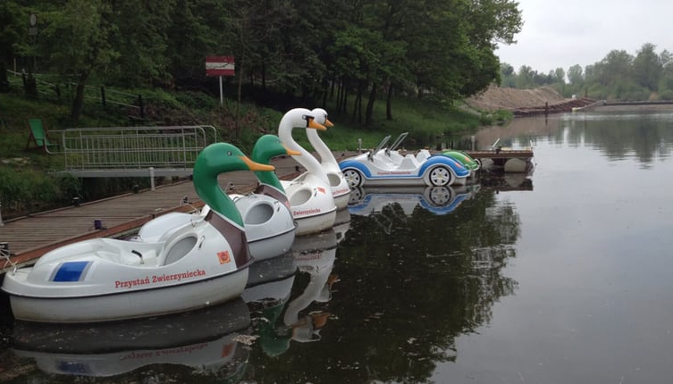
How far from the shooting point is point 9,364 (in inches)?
256

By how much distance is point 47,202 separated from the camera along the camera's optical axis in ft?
48.1

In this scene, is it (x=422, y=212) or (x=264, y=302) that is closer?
(x=264, y=302)

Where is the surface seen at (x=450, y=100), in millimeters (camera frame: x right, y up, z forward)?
(7848, 6281, 39716)

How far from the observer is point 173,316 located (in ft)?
25.2

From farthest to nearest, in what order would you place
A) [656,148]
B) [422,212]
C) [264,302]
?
[656,148] > [422,212] > [264,302]

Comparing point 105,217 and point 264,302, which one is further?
point 105,217

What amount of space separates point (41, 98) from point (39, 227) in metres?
13.2

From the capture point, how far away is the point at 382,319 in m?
7.42

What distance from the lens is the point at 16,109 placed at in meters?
19.6

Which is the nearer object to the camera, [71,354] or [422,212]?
[71,354]

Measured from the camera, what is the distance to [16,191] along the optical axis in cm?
1392

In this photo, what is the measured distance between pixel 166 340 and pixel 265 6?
25155 mm

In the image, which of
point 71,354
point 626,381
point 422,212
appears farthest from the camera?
point 422,212

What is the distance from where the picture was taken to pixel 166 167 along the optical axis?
51.0 ft

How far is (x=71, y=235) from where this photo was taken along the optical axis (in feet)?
31.2

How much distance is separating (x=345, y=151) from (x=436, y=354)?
66.4ft

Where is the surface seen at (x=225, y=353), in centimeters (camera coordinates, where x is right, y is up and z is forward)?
(-127, -184, 666)

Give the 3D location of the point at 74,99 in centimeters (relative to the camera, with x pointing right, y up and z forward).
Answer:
(-985, 348, 2186)

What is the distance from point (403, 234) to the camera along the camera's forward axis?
12005mm

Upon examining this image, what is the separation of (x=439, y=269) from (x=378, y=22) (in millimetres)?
27426

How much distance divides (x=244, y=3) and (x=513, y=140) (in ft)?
61.8

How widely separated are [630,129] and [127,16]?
37946mm
